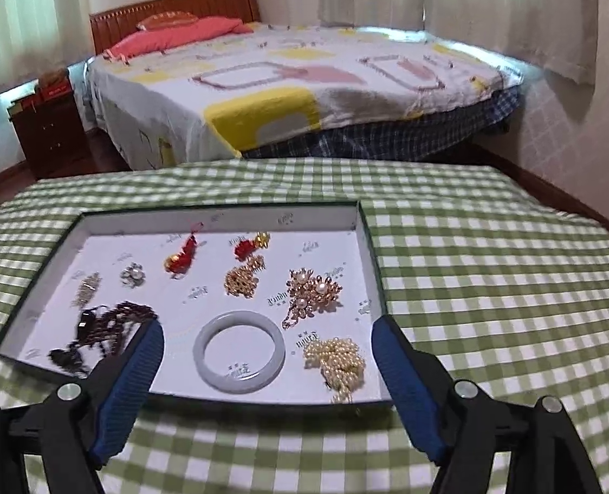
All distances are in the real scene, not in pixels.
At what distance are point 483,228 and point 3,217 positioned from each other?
73.9 cm

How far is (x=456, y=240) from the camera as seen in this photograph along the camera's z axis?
34.1 cm

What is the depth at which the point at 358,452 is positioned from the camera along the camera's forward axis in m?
0.186

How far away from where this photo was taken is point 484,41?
112.2cm

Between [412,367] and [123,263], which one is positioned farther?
[123,263]

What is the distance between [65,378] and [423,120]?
36.27 inches

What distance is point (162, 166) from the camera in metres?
0.730

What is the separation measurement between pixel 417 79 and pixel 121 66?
134.1cm

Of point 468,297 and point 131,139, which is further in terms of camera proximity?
point 131,139

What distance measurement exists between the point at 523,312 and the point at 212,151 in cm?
48.6

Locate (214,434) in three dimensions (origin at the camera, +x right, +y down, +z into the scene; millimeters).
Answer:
(-58, 128, 193)

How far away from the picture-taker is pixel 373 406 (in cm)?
18.3

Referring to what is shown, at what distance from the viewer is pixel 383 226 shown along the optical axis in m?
0.354

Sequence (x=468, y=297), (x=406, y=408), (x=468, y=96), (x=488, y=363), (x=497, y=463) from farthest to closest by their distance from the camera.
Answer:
1. (x=468, y=96)
2. (x=468, y=297)
3. (x=488, y=363)
4. (x=497, y=463)
5. (x=406, y=408)

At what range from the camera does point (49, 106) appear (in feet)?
4.720

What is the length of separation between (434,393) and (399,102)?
0.782 m

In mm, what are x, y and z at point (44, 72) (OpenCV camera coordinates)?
(-1716, -1189, 1480)

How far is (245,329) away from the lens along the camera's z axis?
26.0cm

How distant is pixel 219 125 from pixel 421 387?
0.502 metres

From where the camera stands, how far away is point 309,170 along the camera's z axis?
498 mm

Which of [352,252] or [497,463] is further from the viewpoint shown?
[352,252]

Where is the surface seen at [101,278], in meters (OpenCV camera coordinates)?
(-0.211, 0.035, 0.298)

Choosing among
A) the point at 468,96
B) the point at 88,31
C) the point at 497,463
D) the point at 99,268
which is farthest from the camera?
the point at 88,31
